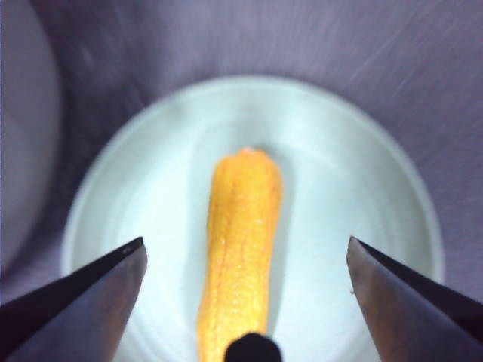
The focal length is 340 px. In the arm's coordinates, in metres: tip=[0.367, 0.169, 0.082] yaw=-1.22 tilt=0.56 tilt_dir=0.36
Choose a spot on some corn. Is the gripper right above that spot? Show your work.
Corn: at (242, 248)
Spot straight below the gripper: (246, 245)
Gap right in the picture: about -0.002 m
Gap up in the picture: about -0.002 m
Picture right, in the arm's axes = (cos(yaw), sin(yaw)) = (cos(-1.22), sin(-1.22)) = (0.344, -0.939)
Picture up, in the arm's axes = (-sin(yaw), cos(yaw)) = (0.939, 0.344)
Move = gap right * picture right + gap up * picture up = -0.002 * (0.344, -0.939) + (-0.002) * (0.939, 0.344) = (-0.003, 0.001) m
New position = tip + move = (0.367, 0.169) + (-0.003, 0.001) = (0.364, 0.170) m
Length of the move = sqrt((-0.003)^2 + 0.001^2) = 0.003 m
Lined up (within 0.02 m)? 0.003 < 0.02, so yes
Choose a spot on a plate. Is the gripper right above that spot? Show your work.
Plate: at (355, 151)
Spot straight below the gripper: (246, 245)
Gap right in the picture: about 0.063 m
Gap up in the picture: about 0.057 m
Picture right, in the arm's axes = (cos(yaw), sin(yaw)) = (cos(-1.22), sin(-1.22)) = (0.344, -0.939)
Picture up, in the arm's axes = (-sin(yaw), cos(yaw)) = (0.939, 0.344)
Move = gap right * picture right + gap up * picture up = 0.063 * (0.344, -0.939) + 0.057 * (0.939, 0.344) = (0.075, -0.040) m
New position = tip + move = (0.367, 0.169) + (0.075, -0.040) = (0.442, 0.129) m
Length of the move = sqrt(0.075^2 + (-0.040)^2) = 0.085 m
Lined up (within 0.02 m)? 0.085 >= 0.02, so no
